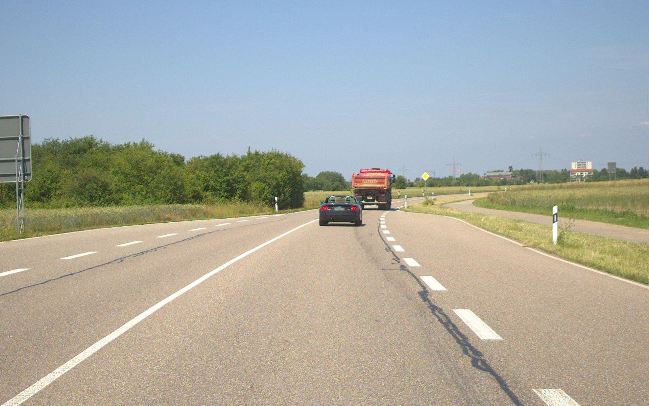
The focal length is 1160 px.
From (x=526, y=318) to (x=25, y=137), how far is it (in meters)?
29.7

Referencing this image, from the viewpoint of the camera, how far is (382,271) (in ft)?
72.8

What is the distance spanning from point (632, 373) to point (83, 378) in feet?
15.1

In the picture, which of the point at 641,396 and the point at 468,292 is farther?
the point at 468,292

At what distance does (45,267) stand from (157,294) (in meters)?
6.07

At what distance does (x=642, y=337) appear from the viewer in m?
12.5

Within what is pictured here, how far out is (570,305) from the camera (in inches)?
620

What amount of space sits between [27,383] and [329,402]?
8.05ft

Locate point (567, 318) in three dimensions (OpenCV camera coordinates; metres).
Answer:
(3.01, 1.46, 14.23)

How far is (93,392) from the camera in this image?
8.64 m

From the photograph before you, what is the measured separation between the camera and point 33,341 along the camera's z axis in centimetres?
1154

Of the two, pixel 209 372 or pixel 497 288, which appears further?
pixel 497 288

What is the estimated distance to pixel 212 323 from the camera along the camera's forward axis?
1330 cm

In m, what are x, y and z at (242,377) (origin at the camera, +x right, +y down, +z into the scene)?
(-0.65, 1.44, 9.43)

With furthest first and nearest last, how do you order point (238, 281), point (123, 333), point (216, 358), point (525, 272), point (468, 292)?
1. point (525, 272)
2. point (238, 281)
3. point (468, 292)
4. point (123, 333)
5. point (216, 358)

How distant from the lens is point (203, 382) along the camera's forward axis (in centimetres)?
919

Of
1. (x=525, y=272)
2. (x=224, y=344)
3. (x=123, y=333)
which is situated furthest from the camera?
(x=525, y=272)

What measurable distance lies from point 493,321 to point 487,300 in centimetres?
268

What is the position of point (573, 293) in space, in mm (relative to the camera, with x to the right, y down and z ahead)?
(3859, 1448, 17815)

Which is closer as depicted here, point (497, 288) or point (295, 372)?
point (295, 372)

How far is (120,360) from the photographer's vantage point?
1032 cm

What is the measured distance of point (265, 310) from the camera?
14736mm

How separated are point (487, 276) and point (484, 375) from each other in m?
11.5
